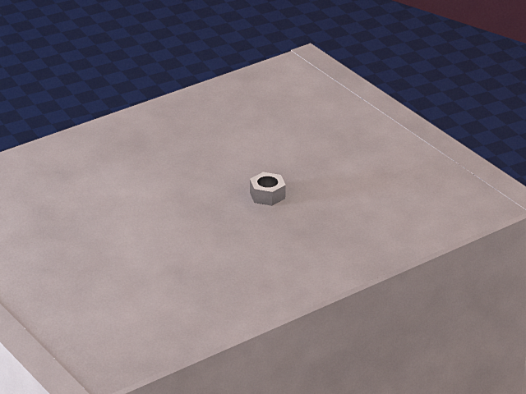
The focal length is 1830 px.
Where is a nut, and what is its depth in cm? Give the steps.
Pixel: (267, 189)
Endpoints: (250, 187), (284, 190)
Size in pixels = sqrt((284 - 250)**2 + (190 - 187)**2) = 34 px
Real size ~ 2.1 cm
Depth = focal length * real size / size in pixels = 1830 * 2.1 / 34 = 113.0 cm
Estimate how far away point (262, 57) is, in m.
3.813
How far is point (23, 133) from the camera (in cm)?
355.1
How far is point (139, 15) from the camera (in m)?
3.957
